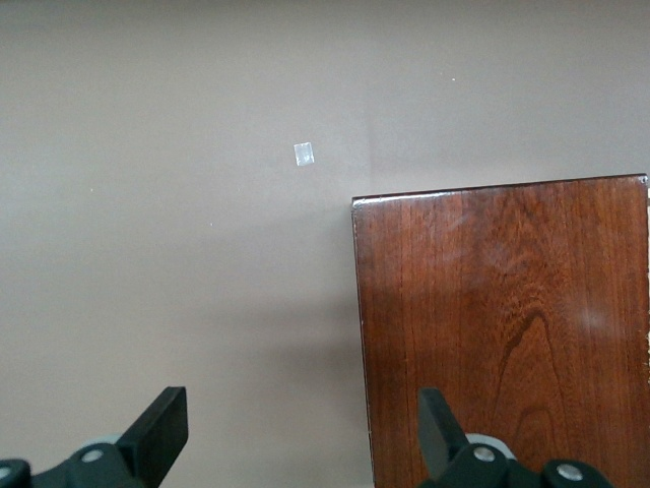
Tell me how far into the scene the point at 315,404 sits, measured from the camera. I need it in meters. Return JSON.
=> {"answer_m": 0.58}
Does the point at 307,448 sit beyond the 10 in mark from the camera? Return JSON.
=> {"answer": true}
